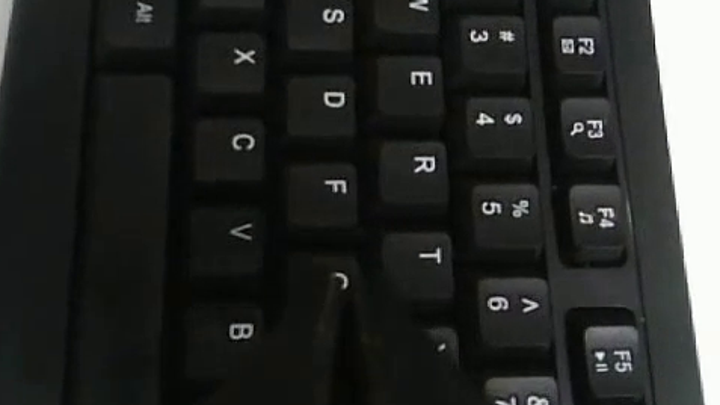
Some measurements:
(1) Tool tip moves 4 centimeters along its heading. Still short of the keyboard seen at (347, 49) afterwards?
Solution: yes
